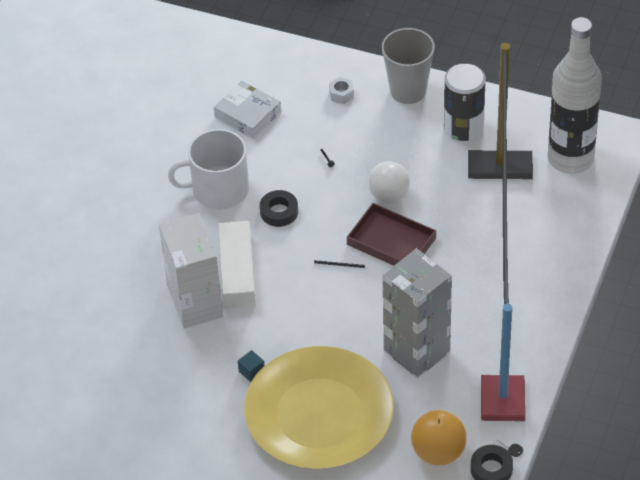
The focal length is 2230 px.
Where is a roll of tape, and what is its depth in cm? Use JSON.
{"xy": [278, 200], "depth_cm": 357.0}
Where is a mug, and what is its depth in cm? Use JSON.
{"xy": [216, 169], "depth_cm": 362.5}
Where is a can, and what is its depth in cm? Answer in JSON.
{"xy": [464, 102], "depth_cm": 357.4}
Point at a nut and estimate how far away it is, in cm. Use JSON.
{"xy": [341, 95], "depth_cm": 369.8}
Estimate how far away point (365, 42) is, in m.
4.96
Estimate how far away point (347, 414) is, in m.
3.31
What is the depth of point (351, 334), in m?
3.41
